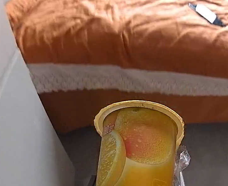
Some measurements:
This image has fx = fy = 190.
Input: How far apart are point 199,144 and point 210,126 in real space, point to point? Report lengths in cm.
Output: The distance is about 13.7 centimeters.
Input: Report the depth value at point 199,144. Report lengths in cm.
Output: Roughly 81.3 centimeters from the viewpoint.
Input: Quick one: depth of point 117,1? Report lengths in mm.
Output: About 631 millimeters from the camera.
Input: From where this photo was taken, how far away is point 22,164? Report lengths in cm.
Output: I'd say 26.3 centimeters.
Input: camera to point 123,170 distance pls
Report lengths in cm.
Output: Roughly 8.2 centimeters from the viewpoint.
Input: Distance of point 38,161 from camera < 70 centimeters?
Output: Yes.
